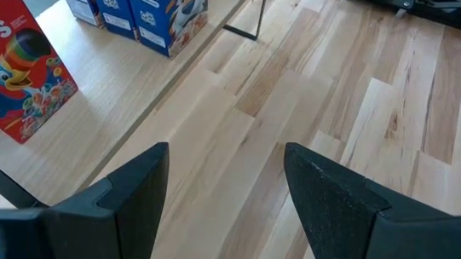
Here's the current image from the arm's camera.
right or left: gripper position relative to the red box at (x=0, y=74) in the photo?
right
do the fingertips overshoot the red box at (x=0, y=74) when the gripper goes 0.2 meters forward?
yes
